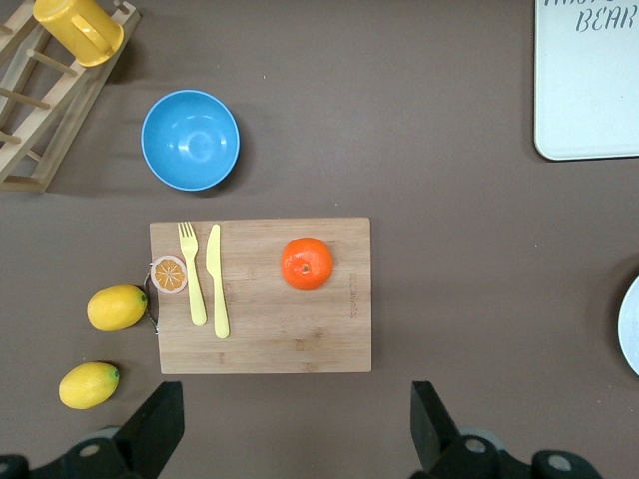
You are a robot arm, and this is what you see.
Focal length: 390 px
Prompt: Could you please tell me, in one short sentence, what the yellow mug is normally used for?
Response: It is normally used for drinking beverages such as coffee or tea.

Prompt: If I'm looking through this camera, how far away is the orange seen at (309, 263)? Reply in plain English.
Response: 52.7 centimetres.

Prompt: From the viewpoint of this shot, is the point at (446, 399) under 40 centimetres away? Return a boolean.
Response: False

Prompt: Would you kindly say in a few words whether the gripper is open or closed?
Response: The gripper is open.

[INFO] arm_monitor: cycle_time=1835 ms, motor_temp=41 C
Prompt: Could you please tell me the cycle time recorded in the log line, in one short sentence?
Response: The recorded cycle time is 1835 ms.

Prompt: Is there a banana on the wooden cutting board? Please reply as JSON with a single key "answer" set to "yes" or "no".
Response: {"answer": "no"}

